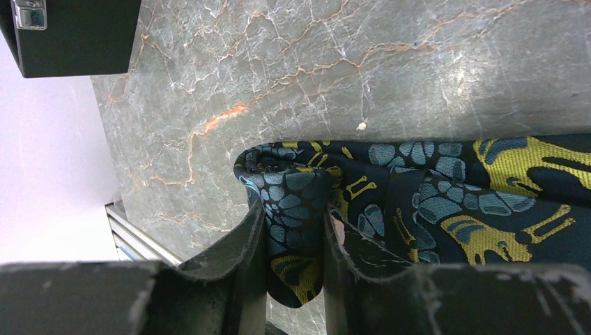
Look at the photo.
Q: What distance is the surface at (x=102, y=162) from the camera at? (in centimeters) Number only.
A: 44.8
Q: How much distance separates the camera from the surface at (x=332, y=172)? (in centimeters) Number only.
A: 13.7
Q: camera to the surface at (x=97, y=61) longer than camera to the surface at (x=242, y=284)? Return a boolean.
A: True
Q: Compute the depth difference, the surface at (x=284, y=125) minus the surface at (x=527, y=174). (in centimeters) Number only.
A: 7.5
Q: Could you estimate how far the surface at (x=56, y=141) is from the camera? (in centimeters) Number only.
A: 40.0
